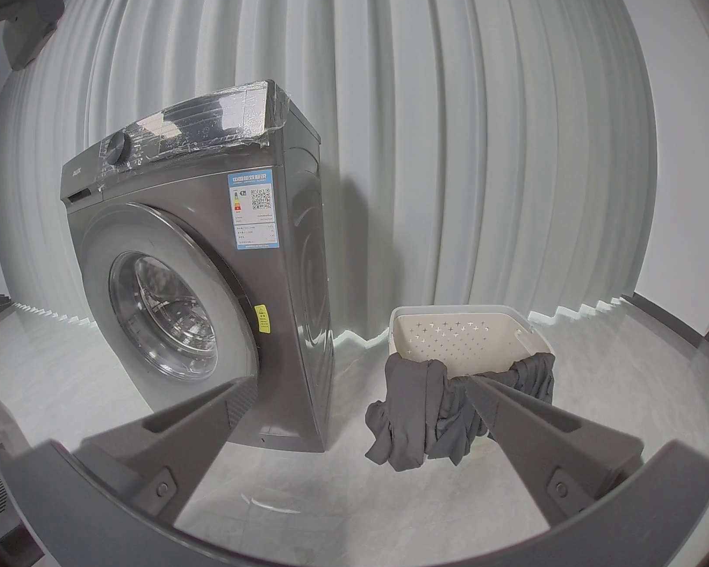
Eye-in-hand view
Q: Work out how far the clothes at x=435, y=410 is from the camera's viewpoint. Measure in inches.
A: The clothes at x=435, y=410 sits about 16 inches away.
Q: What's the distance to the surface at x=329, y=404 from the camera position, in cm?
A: Depth: 71 centimeters.
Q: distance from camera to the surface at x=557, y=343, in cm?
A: I'd estimate 87 centimeters.
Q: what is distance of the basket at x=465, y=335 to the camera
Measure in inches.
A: Depth: 26 inches.
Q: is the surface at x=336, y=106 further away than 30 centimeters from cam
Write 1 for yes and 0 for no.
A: 1
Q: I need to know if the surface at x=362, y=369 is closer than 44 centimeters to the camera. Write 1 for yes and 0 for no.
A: 0
